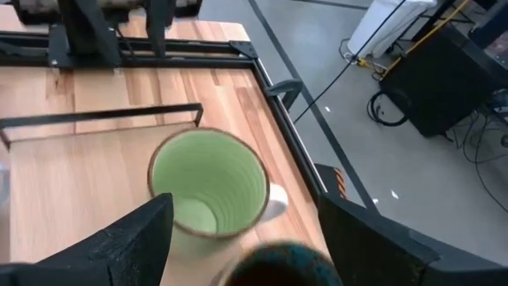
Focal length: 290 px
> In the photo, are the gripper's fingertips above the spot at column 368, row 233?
Yes.
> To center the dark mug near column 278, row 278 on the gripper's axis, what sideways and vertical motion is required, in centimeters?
Right by 2.9cm, then down by 10.2cm.
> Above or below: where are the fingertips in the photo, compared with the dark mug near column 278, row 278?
Above.
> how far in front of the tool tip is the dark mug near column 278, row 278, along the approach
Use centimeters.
Approx. 6.9cm.
